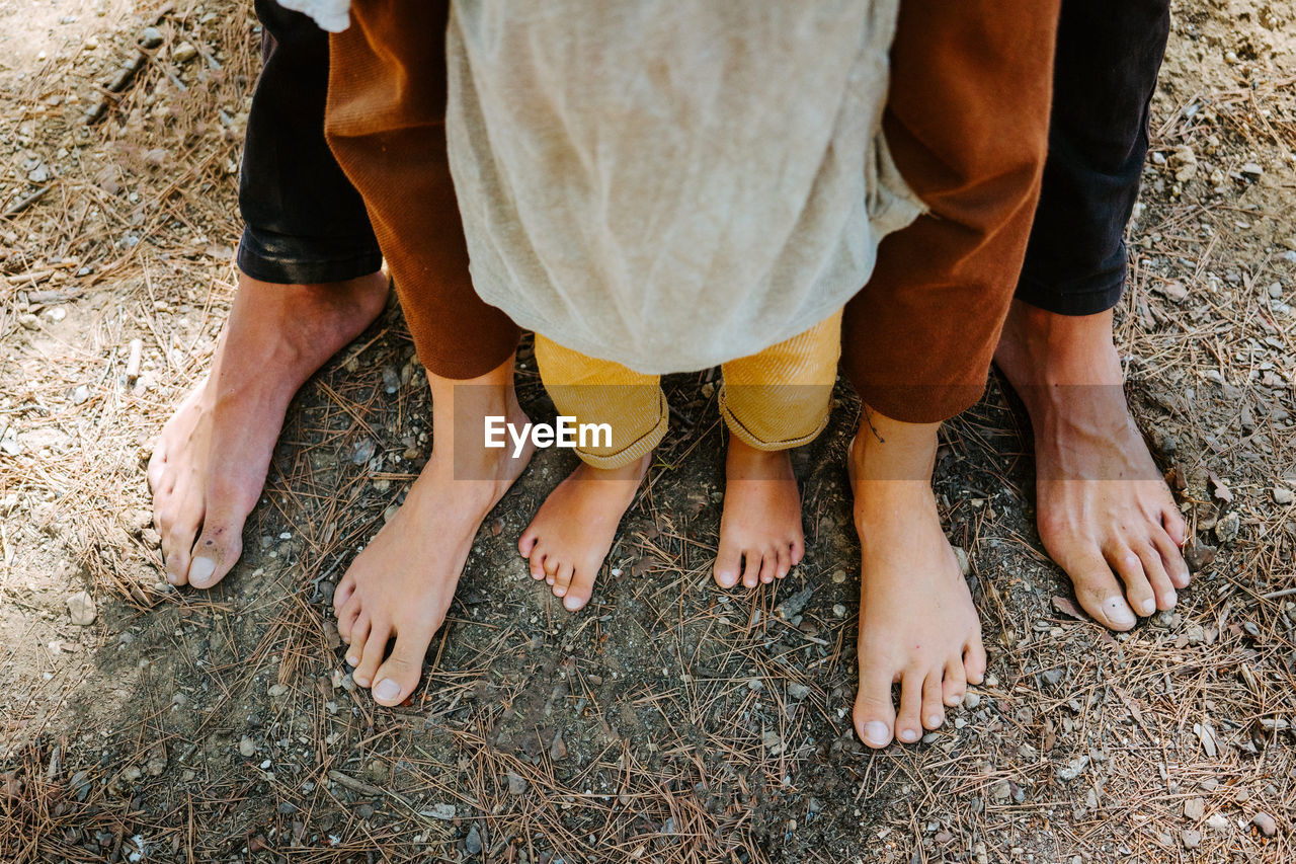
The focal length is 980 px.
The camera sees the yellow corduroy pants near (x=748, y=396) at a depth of 68.6 cm.
